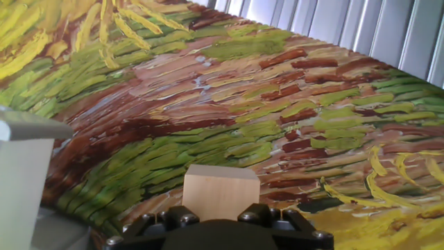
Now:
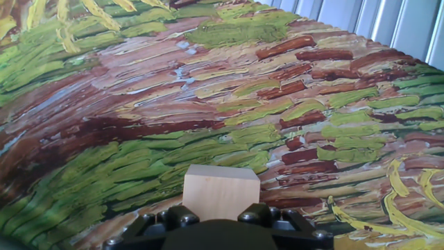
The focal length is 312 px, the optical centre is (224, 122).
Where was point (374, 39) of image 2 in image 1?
[354, 50]
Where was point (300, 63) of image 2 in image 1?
[295, 70]
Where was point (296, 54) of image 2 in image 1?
[292, 63]
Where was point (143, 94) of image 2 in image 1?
[170, 99]
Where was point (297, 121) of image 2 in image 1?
[294, 117]
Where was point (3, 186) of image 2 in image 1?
[62, 176]
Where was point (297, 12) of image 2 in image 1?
[291, 30]
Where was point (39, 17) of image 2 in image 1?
[85, 40]
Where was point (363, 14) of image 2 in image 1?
[345, 29]
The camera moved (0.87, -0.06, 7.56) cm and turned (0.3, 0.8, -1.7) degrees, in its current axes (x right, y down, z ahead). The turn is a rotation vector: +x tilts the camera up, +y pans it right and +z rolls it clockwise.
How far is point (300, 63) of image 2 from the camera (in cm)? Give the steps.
Match in image 1: (295, 70)
Lens distortion: small
Without the rotation = (295, 70) rotated by (-0.3, -0.8, 1.7) degrees = (292, 74)
Disparity in y = 74 - 63 = 11 px
Pixels from centre = 74 - 122 = -48 px
Depth = (focal length * move down - pixels from centre * move ahead) / disparity = (312 * (-0.06) - (-48) * 7.56) / 11 = (-18.72 - (-362.88)) / 11 = 344.16 / 11 = 31.3 cm
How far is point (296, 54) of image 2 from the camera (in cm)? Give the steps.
Match in image 1: (292, 63)
Lens distortion: small
Without the rotation = (292, 63) rotated by (-0.3, -0.8, 1.7) degrees = (289, 67)
Disparity in y = 67 - 54 = 13 px
Pixels from centre = 67 - 122 = -55 px
Depth = (focal length * move down - pixels from centre * move ahead) / disparity = (312 * (-0.06) - (-55) * 7.56) / 13 = (-18.72 - (-415.8)) / 13 = 397.08 / 13 = 30.5 cm
